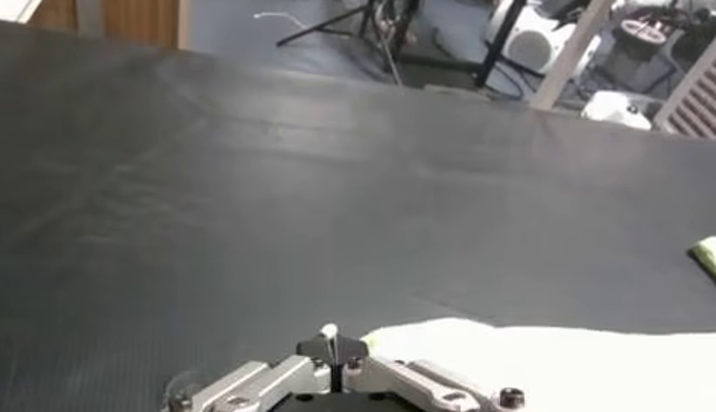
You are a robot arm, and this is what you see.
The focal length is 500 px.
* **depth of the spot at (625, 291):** 34.7 centimetres
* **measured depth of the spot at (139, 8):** 84.0 centimetres
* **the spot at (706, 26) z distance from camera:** 144.3 centimetres
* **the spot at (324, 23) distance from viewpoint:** 244.4 centimetres
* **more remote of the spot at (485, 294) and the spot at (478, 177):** The spot at (478, 177)
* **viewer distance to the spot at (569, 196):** 41.3 centimetres
